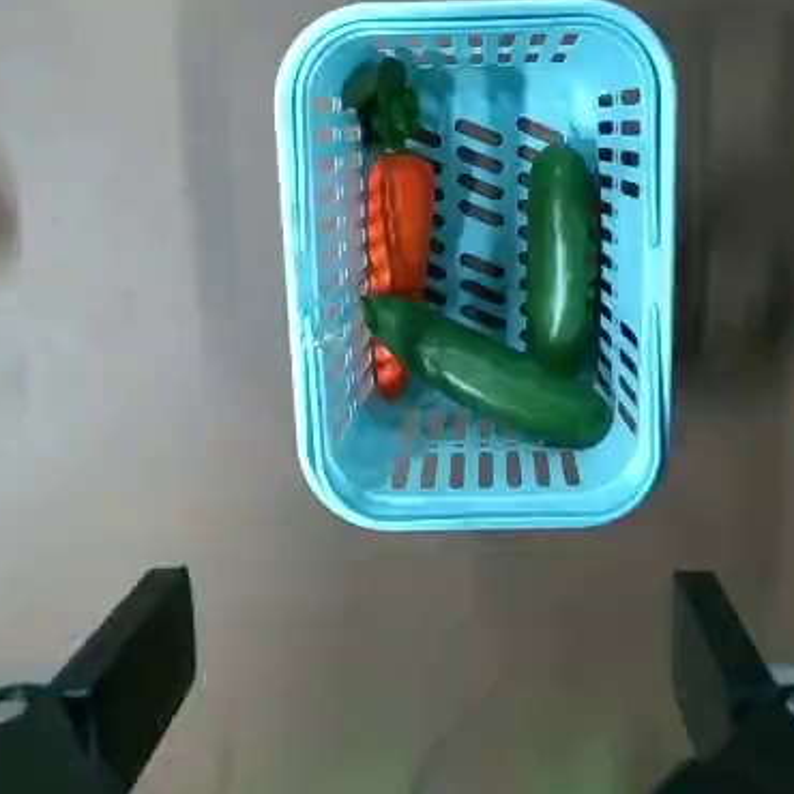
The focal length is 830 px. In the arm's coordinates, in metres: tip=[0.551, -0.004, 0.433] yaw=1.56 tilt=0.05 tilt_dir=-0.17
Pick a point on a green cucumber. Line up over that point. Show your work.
Green cucumber: at (468, 365)
Spot straight below the gripper: (478, 263)
Error right in the image: about -0.005 m
Error up in the image: about -0.053 m
Image right, in the arm's axes = (cos(yaw), sin(yaw)) = (cos(1.56), sin(1.56)) = (0.011, 1.000)
Image up, in the arm's axes = (-sin(yaw), cos(yaw)) = (-1.000, 0.011)
Move = error right * image right + error up * image up = -0.005 * (0.011, 1.000) + (-0.053) * (-1.000, 0.011) = (0.053, -0.006) m
Target = tip + move = (0.551, -0.004) + (0.053, -0.006) = (0.604, -0.010) m
Length of the move = sqrt(0.053^2 + (-0.006)^2) = 0.053 m
Lined up already (within 0.02 m)? 0.053 >= 0.02, so no
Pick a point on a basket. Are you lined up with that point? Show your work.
Basket: at (516, 76)
Spot straight below the gripper: (478, 263)
Error right in the image: about 0.026 m
Error up in the image: about 0.125 m
Image right, in the arm's axes = (cos(yaw), sin(yaw)) = (cos(1.56), sin(1.56)) = (0.011, 1.000)
Image up, in the arm's axes = (-sin(yaw), cos(yaw)) = (-1.000, 0.011)
Move = error right * image right + error up * image up = 0.026 * (0.011, 1.000) + 0.125 * (-1.000, 0.011) = (-0.125, 0.027) m
Target = tip + move = (0.551, -0.004) + (-0.125, 0.027) = (0.426, 0.023) m
Length of the move = sqrt((-0.125)^2 + 0.027^2) = 0.128 m
Lined up (within 0.02 m)? 0.128 >= 0.02, so no
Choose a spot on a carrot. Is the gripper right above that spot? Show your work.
Carrot: at (402, 177)
Spot straight below the gripper: (478, 263)
Error right in the image: about -0.048 m
Error up in the image: about 0.060 m
Image right, in the arm's axes = (cos(yaw), sin(yaw)) = (cos(1.56), sin(1.56)) = (0.011, 1.000)
Image up, in the arm's axes = (-sin(yaw), cos(yaw)) = (-1.000, 0.011)
Move = error right * image right + error up * image up = -0.048 * (0.011, 1.000) + 0.060 * (-1.000, 0.011) = (-0.061, -0.047) m
Target = tip + move = (0.551, -0.004) + (-0.061, -0.047) = (0.490, -0.051) m
Length of the move = sqrt((-0.061)^2 + (-0.047)^2) = 0.077 m
Lined up (within 0.02 m)? 0.077 >= 0.02, so no
